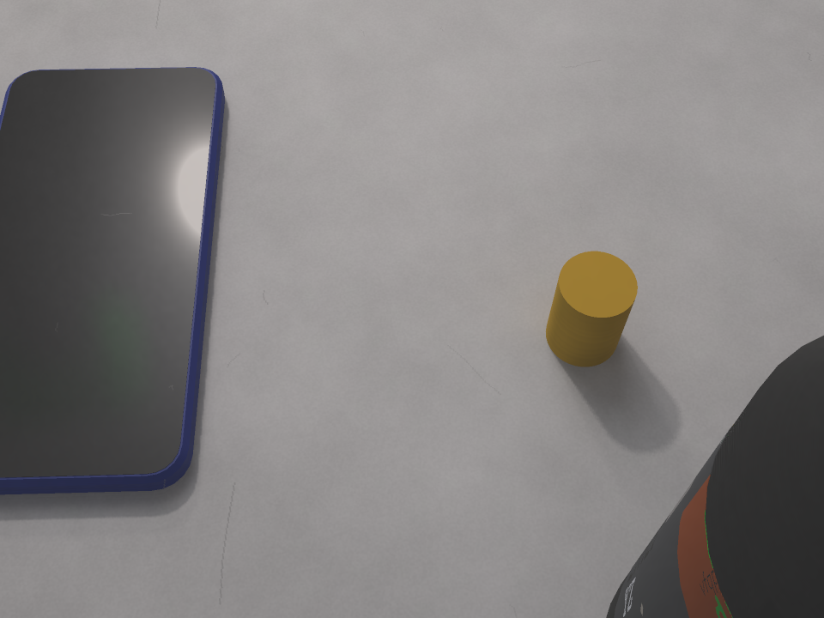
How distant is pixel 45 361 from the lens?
26.2 cm

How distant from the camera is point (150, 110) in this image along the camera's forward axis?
1.008 feet

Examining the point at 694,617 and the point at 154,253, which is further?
the point at 154,253

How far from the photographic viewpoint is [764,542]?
132 mm

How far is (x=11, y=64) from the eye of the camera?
32.8cm

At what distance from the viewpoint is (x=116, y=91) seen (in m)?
0.311

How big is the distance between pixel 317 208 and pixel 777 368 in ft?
0.581

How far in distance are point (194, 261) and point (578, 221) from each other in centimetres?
11.5

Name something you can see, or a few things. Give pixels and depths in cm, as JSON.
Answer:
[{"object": "cap", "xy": [590, 308], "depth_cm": 24.9}]

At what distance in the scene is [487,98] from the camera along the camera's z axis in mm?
322

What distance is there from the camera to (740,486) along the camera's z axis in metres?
0.138

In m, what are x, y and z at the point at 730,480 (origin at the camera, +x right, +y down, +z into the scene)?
(0.046, 0.025, 0.141)

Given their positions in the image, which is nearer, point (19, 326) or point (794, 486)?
point (794, 486)

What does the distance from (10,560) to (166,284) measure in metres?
0.082

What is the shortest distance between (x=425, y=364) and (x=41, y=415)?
0.102 meters

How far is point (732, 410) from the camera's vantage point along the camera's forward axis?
265 millimetres

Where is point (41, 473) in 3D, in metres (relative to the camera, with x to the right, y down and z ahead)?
(-0.093, 0.041, 0.245)

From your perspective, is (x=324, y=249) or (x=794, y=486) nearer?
(x=794, y=486)
